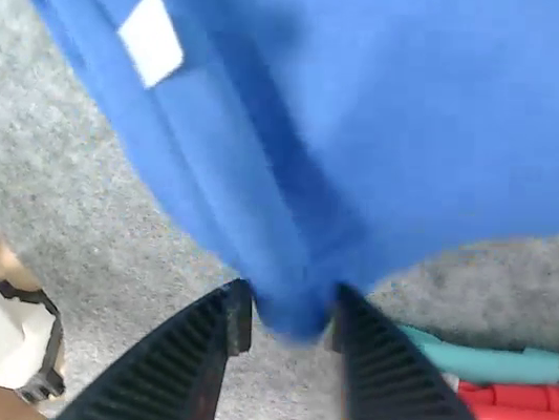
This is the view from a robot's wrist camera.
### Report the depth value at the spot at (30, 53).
It's 168 mm away.

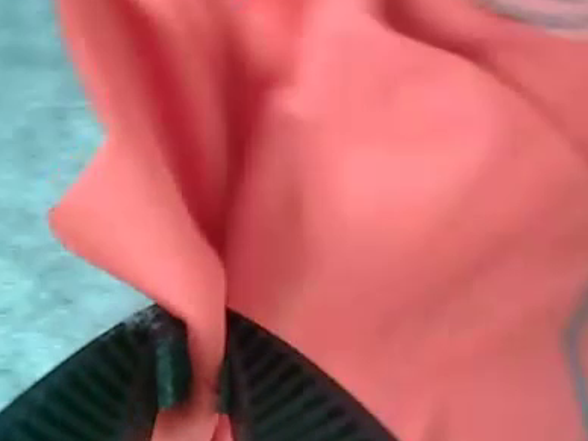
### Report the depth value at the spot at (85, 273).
It's 165 mm away.

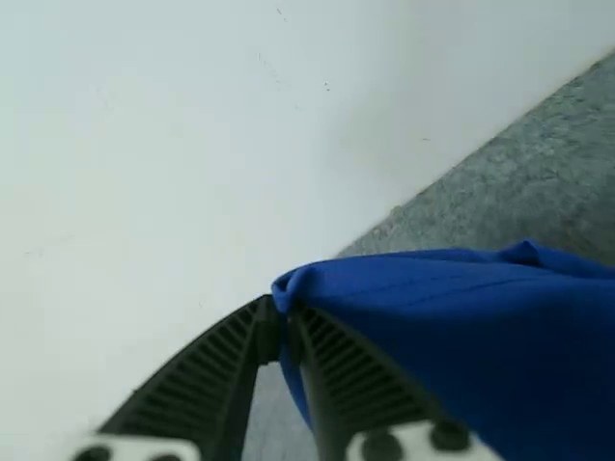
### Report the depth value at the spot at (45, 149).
It's 296 mm away.

